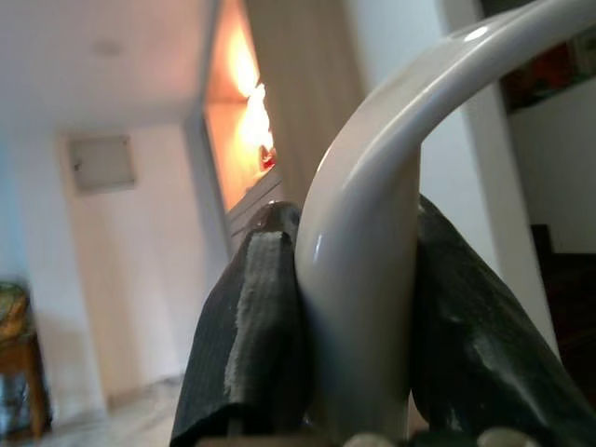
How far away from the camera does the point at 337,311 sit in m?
0.062

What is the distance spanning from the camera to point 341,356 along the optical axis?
0.064 metres

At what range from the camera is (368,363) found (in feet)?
0.212

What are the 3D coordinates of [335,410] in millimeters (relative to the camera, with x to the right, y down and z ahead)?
(7, 35, 68)

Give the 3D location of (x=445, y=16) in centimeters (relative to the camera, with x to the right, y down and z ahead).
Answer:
(37.9, -52.1, 97.4)

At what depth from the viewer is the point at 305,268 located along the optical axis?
6.3 centimetres

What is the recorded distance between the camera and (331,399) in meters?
0.067

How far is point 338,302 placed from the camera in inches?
2.40

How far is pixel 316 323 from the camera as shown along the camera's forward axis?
6.3 cm

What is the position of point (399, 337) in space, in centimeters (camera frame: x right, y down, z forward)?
(1.7, 2.1, 6.5)

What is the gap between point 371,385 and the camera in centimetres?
6.6

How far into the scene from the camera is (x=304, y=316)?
64 millimetres
